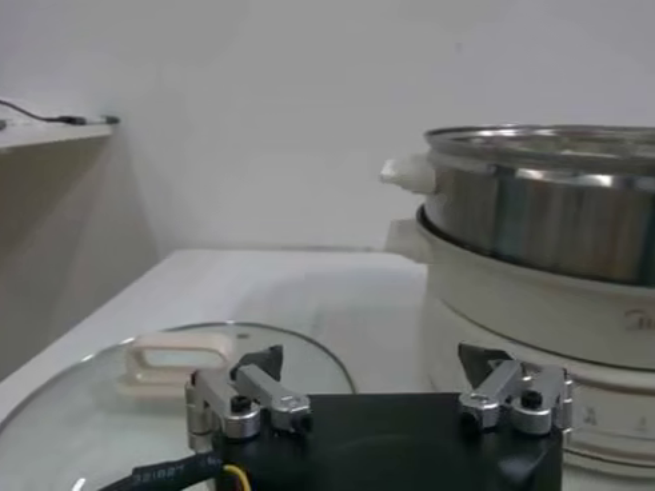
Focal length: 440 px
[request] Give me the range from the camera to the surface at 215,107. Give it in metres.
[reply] About 0.712 m
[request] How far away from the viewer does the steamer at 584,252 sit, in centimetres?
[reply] About 24.5 cm
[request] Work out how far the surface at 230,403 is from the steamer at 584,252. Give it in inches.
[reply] About 8.3 in
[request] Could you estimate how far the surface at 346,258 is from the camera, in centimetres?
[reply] About 72.2 cm
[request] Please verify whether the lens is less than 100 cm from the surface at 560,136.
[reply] Yes
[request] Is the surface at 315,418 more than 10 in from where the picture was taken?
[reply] No
